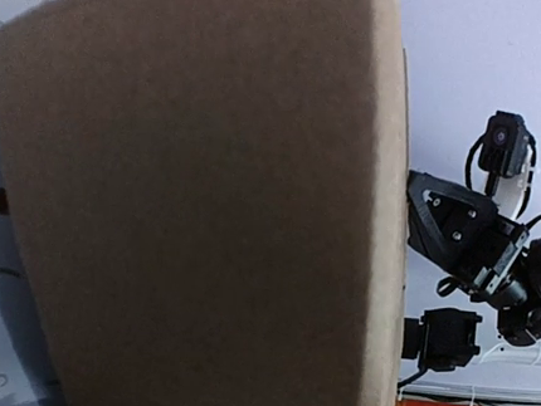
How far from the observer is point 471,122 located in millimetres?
682

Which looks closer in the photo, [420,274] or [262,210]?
[262,210]

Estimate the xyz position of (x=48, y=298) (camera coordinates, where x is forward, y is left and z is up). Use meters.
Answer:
(0.074, 0.043, -0.018)

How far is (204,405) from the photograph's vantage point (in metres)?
0.068

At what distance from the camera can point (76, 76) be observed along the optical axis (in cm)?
5.4

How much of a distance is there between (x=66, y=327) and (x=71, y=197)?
0.097 ft

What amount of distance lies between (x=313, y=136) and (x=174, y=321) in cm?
3.7

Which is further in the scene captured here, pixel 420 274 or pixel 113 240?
pixel 420 274

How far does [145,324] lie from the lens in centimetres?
6.7

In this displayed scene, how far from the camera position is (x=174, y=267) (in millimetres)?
61

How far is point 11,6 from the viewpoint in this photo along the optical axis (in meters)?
0.076

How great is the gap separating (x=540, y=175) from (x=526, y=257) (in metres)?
0.393

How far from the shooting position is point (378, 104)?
0.044 meters

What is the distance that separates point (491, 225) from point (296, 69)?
0.330m

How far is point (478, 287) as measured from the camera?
0.306 m

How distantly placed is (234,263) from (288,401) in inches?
0.98

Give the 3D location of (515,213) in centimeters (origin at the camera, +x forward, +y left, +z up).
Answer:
(33.8, -21.6, -0.7)

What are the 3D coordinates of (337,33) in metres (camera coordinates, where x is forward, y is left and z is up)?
(0.043, -0.007, 0.018)

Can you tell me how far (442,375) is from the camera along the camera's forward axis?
31.42 inches

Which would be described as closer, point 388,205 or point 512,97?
point 388,205
